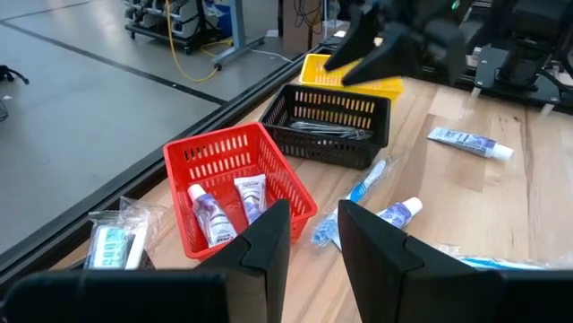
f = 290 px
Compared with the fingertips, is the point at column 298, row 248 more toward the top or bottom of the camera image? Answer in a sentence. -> The point at column 298, row 248 is nearer the bottom of the camera image than the fingertips.
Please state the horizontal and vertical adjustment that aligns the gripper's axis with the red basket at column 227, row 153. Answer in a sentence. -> To center the red basket at column 227, row 153 on the tool axis, the gripper moves 8.4 centimeters to the left and 5.2 centimeters down.
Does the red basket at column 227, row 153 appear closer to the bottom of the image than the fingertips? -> No.
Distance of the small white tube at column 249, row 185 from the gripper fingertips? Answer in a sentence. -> The small white tube at column 249, row 185 is located 21.8 centimeters from the end effector's fingertips.
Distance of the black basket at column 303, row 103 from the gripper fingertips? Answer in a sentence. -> The black basket at column 303, row 103 is located 34.1 centimeters from the end effector's fingertips.
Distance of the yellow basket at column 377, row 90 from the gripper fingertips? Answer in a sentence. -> The yellow basket at column 377, row 90 is located 34.7 centimeters from the end effector's fingertips.
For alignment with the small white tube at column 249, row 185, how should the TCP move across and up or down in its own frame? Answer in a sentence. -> Aligning the claw with the small white tube at column 249, row 185 in the end effector's frame takes 5.5 centimeters to the left and 7.6 centimeters down.
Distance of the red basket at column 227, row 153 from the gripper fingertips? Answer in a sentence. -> The red basket at column 227, row 153 is located 25.4 centimeters from the end effector's fingertips.
